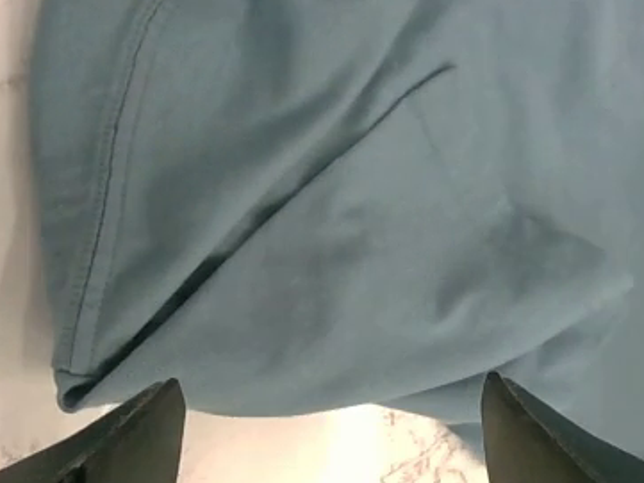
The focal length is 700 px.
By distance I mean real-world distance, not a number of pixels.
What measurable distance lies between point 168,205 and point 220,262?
27mm

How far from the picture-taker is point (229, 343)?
9.67 inches

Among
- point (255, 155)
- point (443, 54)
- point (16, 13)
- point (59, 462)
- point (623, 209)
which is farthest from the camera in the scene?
point (623, 209)

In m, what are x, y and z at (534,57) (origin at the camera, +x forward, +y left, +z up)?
(0.315, -0.094, 0.081)

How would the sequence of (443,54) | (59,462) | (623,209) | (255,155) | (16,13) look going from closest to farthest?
1. (59,462)
2. (16,13)
3. (255,155)
4. (443,54)
5. (623,209)

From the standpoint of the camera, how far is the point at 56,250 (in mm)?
218

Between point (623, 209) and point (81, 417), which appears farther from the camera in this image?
point (623, 209)

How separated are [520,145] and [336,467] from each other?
0.162 metres

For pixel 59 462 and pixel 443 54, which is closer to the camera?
pixel 59 462

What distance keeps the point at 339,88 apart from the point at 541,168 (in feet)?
0.366

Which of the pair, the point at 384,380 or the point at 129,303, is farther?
the point at 384,380

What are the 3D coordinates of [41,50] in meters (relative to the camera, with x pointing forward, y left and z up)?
(0.214, 0.083, 0.056)

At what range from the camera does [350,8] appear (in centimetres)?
26.7

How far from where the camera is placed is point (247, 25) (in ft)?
0.810

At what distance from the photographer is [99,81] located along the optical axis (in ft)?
0.731

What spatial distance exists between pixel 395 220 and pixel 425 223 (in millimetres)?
15

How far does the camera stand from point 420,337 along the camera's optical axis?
0.266 metres

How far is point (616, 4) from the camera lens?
1.117ft

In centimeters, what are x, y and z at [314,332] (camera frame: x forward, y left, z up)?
(26.1, 0.3, -3.4)

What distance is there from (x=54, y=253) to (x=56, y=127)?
1.51 inches

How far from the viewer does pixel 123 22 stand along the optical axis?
0.742 ft

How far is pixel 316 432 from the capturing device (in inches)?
10.63

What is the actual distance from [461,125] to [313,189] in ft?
0.250
